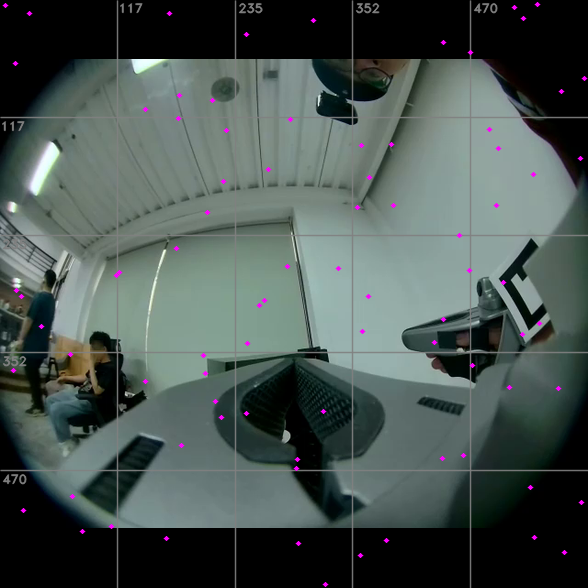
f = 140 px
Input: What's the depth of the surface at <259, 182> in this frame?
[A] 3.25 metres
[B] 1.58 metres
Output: [B]
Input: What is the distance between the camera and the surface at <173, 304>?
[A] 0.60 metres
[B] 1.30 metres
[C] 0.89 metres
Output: [B]
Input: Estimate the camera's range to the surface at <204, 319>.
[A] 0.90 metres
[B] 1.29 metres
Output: [B]
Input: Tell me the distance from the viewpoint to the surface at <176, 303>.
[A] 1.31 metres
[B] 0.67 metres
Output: [A]
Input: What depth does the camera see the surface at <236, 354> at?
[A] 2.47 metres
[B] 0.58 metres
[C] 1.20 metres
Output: [C]
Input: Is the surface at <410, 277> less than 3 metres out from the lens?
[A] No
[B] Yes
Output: [B]
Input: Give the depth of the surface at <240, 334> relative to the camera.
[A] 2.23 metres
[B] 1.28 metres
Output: [B]
